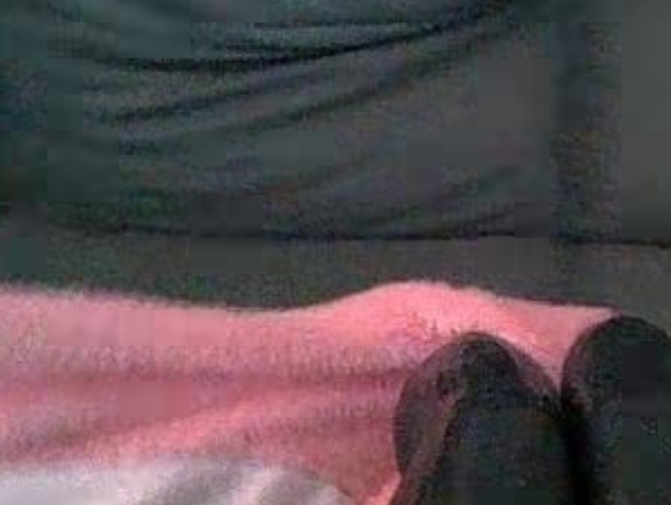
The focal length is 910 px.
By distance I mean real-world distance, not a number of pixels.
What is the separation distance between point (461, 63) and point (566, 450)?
2.154ft

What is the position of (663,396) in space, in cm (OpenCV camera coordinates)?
(2.7, 1.2, 7.1)

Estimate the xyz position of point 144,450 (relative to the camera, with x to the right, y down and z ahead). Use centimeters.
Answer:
(-2.1, 2.2, 10.4)

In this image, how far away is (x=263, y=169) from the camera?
2.376 ft

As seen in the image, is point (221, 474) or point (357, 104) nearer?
point (221, 474)

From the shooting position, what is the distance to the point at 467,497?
6.3 centimetres

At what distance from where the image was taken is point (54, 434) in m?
0.10

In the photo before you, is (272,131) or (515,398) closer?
(515,398)

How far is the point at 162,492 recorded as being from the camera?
0.332 ft

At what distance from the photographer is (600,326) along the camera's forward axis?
0.09 meters

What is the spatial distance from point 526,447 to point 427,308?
44mm

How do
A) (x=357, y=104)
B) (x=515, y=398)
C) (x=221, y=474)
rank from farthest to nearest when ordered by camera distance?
(x=357, y=104) > (x=221, y=474) > (x=515, y=398)

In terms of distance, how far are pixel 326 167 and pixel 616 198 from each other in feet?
0.76

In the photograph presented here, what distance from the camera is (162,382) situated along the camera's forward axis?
0.10m

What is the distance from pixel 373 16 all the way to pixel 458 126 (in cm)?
10.4

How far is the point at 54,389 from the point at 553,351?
0.06m

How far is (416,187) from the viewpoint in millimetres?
715

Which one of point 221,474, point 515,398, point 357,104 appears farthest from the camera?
point 357,104

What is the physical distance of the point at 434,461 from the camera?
0.07 m

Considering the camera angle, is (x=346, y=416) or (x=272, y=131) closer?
(x=346, y=416)

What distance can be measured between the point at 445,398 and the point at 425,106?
64.4cm

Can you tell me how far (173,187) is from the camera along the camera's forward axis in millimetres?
742

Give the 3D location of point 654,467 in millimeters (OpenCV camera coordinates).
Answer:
(23, 16, 62)
